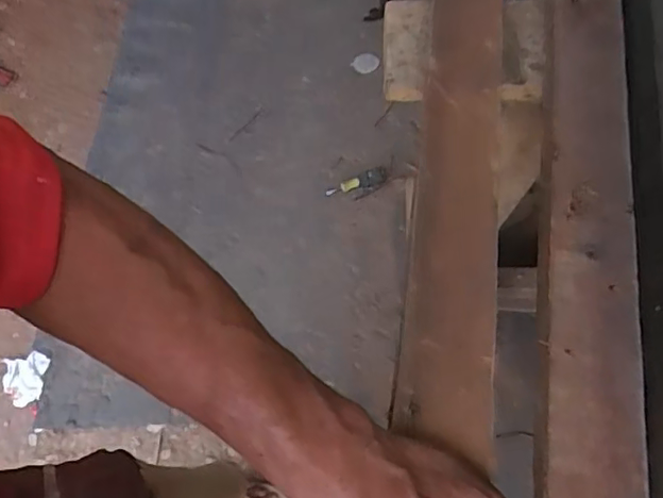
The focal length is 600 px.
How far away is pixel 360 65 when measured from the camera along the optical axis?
1513 mm

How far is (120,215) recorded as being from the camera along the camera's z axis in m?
0.305

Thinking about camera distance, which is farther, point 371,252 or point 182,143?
point 182,143

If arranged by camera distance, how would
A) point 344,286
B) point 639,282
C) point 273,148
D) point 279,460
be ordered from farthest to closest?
point 273,148 → point 344,286 → point 639,282 → point 279,460

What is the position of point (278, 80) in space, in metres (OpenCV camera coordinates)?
(-0.133, -0.424, 1.504)

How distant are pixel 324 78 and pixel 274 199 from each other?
366 mm

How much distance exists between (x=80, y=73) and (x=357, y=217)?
2.692 feet

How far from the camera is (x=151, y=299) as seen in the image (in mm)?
291

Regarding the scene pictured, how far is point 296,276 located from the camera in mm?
1309

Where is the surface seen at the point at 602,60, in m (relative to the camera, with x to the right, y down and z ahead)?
(0.213, -0.148, 0.470)

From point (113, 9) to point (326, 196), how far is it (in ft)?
2.625

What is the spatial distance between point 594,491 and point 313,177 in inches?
44.21

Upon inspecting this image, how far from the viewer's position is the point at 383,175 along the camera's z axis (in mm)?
1364

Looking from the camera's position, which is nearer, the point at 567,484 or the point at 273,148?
the point at 567,484

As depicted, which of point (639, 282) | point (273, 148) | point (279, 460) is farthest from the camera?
point (273, 148)

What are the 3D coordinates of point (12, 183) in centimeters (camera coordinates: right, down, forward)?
(-14.5, -3.0, 27.0)

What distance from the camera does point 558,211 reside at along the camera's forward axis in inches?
16.64

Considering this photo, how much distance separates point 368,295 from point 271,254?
0.764 feet

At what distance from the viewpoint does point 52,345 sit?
1.250 m

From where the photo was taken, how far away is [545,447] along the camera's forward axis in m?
0.358

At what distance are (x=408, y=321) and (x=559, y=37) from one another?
28.5 cm

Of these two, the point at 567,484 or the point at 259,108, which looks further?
the point at 259,108

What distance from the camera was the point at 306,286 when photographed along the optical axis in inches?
51.28
